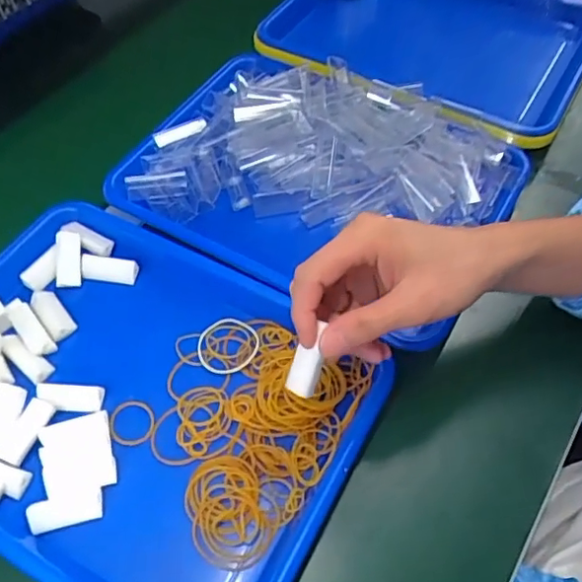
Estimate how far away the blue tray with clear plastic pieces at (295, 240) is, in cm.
51.7
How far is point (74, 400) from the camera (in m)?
0.412
